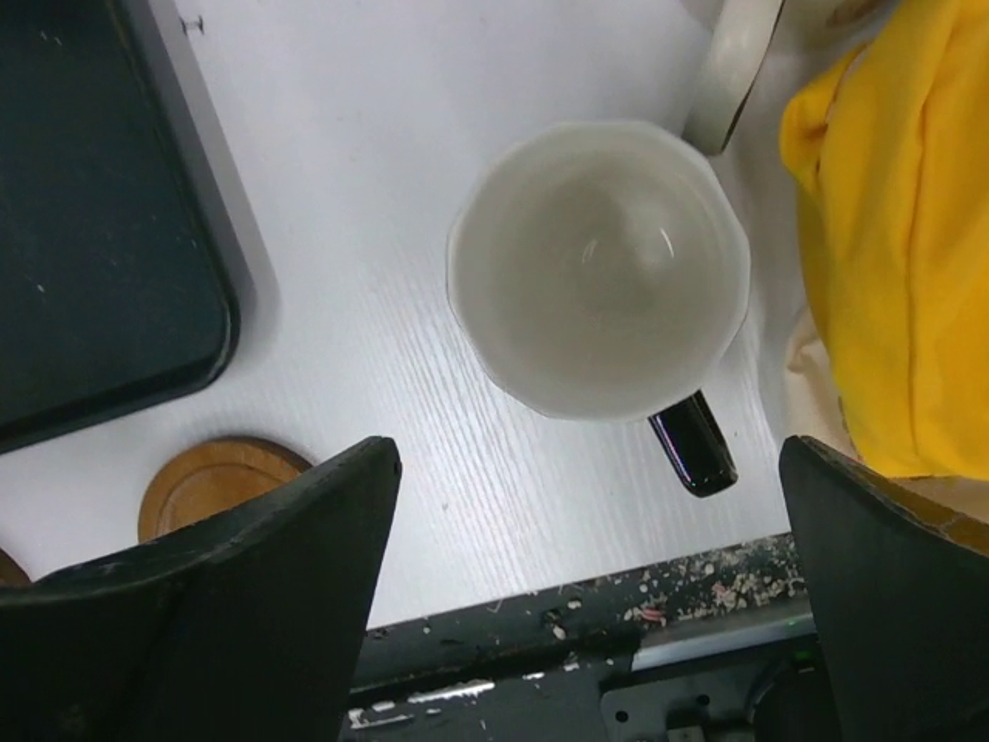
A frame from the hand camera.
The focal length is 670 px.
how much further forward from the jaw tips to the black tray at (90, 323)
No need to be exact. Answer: Approx. 14 cm.
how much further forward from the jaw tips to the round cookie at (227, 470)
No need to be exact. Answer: Approx. 8 cm.
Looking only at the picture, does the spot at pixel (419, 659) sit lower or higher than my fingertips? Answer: Lower.
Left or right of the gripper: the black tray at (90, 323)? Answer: Left.
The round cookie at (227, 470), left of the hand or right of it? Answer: Left.
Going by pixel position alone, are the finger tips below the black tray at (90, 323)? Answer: Yes.
